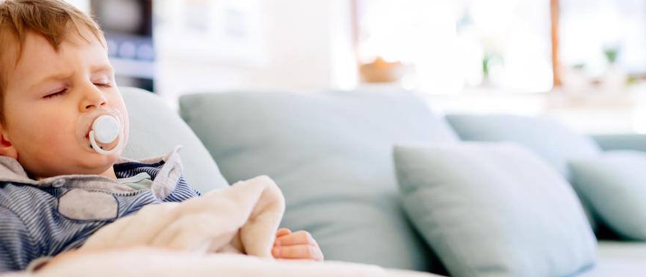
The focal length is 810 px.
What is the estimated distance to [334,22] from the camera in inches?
255

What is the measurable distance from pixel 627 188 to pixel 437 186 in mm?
866

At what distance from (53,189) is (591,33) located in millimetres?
5283

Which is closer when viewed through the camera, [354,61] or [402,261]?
[402,261]

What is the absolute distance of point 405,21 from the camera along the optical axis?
645 centimetres

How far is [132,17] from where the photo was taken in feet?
14.2

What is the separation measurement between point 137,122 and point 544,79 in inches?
196

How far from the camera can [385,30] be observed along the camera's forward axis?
653 cm

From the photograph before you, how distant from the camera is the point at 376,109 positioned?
191 cm

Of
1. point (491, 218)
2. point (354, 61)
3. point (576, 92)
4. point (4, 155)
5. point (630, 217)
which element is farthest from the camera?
point (354, 61)

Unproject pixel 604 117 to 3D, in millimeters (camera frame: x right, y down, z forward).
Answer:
(1811, -137, 5304)

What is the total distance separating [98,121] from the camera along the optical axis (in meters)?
1.03

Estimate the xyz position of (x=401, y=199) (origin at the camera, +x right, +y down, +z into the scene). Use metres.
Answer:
(0.16, 0.13, 1.69)

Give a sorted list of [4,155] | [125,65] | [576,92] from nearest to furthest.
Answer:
[4,155], [125,65], [576,92]

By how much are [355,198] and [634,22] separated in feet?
14.9

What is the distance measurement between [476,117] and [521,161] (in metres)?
0.60

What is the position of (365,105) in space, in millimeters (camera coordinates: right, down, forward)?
(100, -77, 1897)

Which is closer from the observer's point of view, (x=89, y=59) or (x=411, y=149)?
(x=89, y=59)

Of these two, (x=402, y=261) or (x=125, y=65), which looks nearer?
(x=402, y=261)

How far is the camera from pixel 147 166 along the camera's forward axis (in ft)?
3.82

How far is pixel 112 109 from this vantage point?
3.53 ft

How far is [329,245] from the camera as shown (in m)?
1.54

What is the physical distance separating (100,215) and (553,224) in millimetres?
1043
